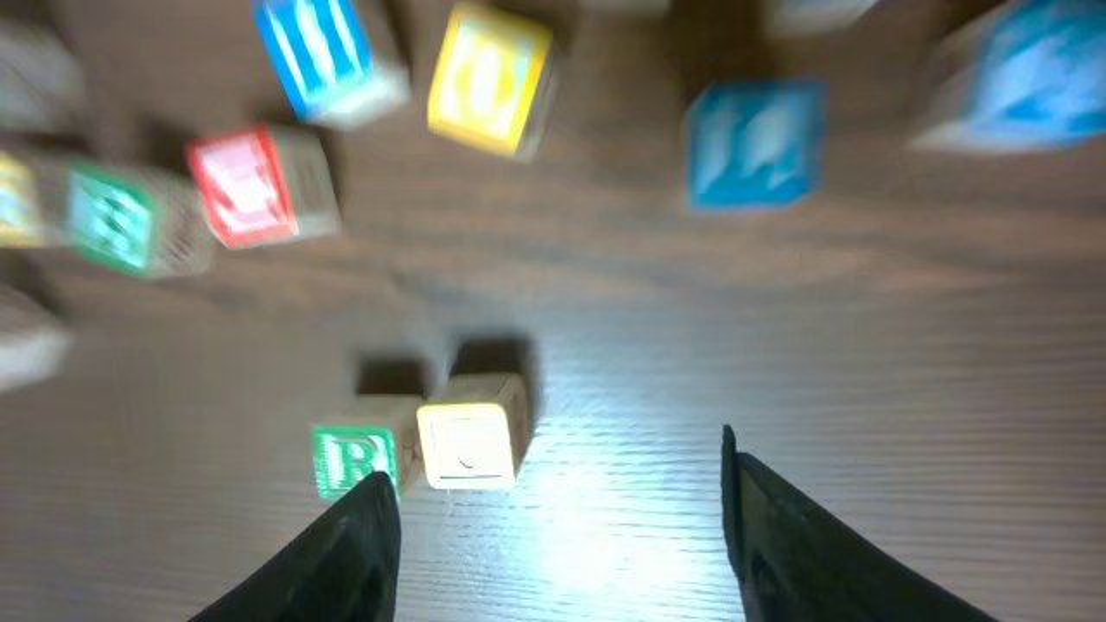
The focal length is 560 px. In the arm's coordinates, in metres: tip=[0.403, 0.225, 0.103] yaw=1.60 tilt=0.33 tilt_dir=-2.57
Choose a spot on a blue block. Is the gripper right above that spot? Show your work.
Blue block: at (754, 121)
Spot straight below the gripper: (601, 360)
Error right in the picture ≈ 0.042 m
Error up in the picture ≈ 0.077 m
Picture right, in the arm's axes = (cos(yaw), sin(yaw)) = (cos(1.60), sin(1.60)) = (-0.029, 1.000)
Picture up, in the arm's axes = (-sin(yaw), cos(yaw)) = (-1.000, -0.029)
Move = error right × picture right + error up × picture up = 0.042 × (-0.029, 1.000) + 0.077 × (-1.000, -0.029) = (-0.078, 0.040) m
New position = tip + move = (0.403, 0.225) + (-0.078, 0.040) = (0.325, 0.265) m
Length of the move = √((-0.078)² + 0.040²) = 0.088 m
Lined up (within 0.02 m)? 0.088 ≥ 0.02, so no
